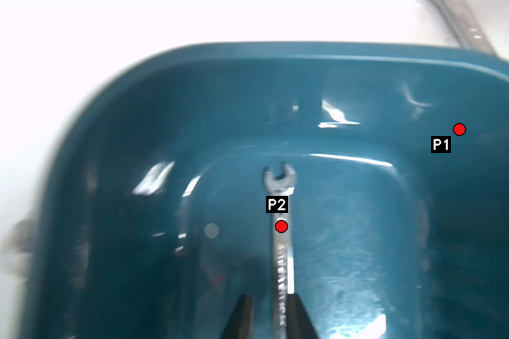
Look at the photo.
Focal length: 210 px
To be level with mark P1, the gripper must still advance two centimetres.
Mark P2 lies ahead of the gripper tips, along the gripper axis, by three centimetres.
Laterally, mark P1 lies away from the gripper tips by seven centimetres right.
